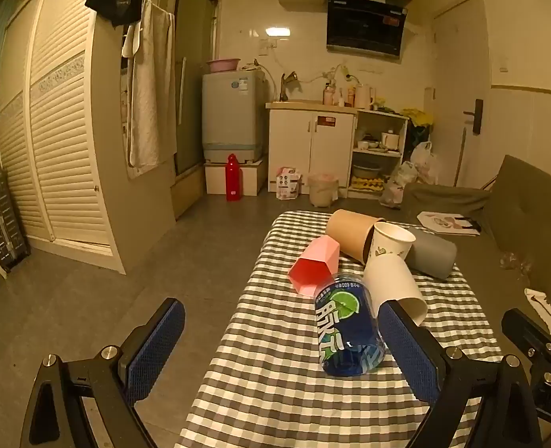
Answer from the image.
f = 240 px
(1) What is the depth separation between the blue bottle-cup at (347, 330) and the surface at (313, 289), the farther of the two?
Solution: About 0.13 metres
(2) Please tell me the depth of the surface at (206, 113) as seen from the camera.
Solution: About 1.85 metres
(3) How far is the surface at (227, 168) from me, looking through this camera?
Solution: About 1.94 metres
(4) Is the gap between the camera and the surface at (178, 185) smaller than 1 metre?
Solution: No
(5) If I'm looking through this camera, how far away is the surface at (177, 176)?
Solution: About 1.70 metres
